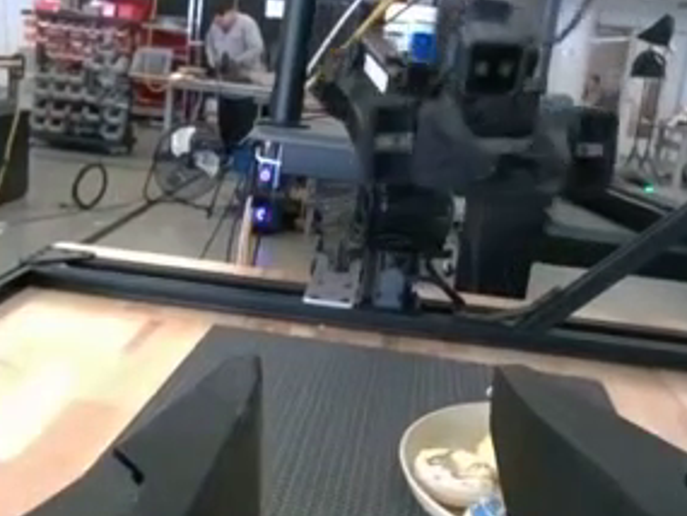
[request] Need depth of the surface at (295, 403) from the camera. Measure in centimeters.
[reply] About 55.5 cm from the camera.
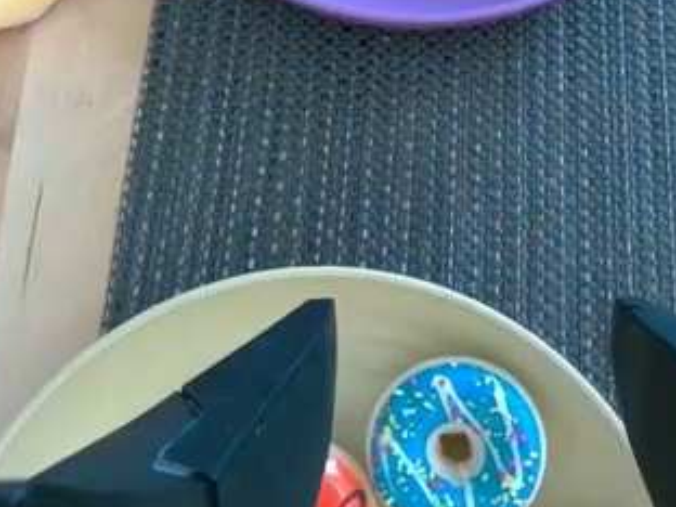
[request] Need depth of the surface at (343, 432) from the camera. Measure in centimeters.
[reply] About 20.8 cm from the camera.
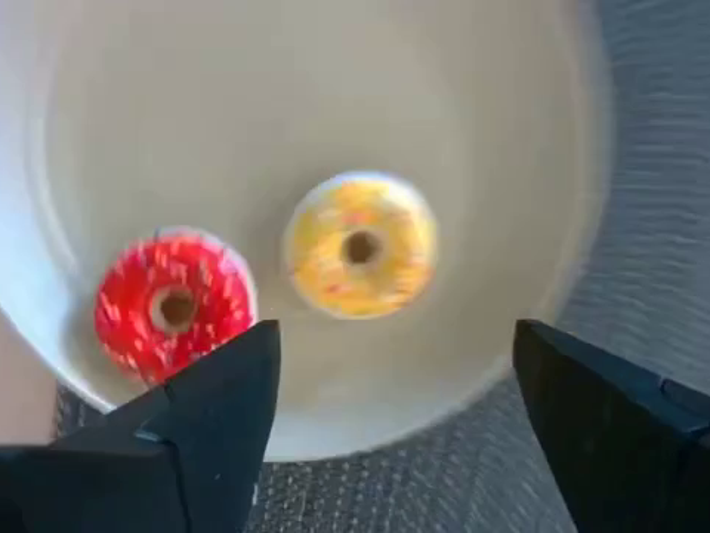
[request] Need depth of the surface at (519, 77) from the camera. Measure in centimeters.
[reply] About 16.3 cm from the camera.
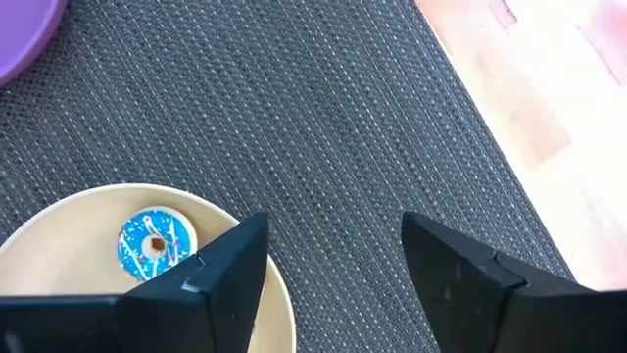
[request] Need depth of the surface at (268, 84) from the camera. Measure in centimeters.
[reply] About 22.3 cm from the camera.
